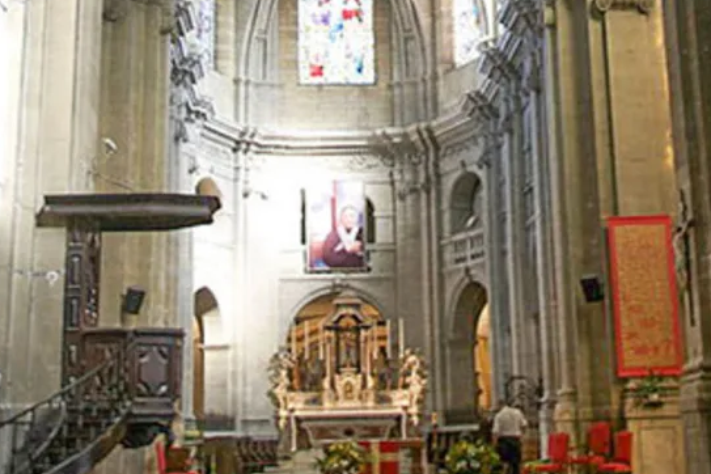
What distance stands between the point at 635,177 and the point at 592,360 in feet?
10.1

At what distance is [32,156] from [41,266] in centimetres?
134

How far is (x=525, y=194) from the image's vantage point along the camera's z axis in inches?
896

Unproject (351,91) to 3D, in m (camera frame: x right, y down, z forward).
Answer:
(-0.10, -4.32, 30.73)

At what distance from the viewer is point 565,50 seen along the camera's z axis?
1789cm

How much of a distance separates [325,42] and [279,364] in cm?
1032

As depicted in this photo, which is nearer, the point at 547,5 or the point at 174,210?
the point at 174,210

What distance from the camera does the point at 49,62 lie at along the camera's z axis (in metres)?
13.2

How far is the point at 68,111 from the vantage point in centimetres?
1316

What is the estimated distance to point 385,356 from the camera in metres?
27.1

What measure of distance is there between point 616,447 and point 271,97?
18066 mm

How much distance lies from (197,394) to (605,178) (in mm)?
15300

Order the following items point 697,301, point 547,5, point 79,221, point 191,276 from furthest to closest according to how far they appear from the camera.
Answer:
1. point 191,276
2. point 547,5
3. point 79,221
4. point 697,301

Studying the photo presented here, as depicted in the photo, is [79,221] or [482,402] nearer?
[79,221]

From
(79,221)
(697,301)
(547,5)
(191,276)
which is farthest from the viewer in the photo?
(191,276)

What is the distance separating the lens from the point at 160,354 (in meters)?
12.2

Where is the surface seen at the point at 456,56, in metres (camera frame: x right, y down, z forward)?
(2.91, -5.17, 29.67)

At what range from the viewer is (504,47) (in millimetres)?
23276

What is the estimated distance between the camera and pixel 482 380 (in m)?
31.1

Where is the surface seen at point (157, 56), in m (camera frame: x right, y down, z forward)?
(-3.54, -3.22, 18.82)

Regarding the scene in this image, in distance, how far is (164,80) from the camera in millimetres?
18847

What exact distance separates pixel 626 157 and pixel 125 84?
854cm

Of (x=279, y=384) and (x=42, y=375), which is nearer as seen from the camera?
(x=42, y=375)
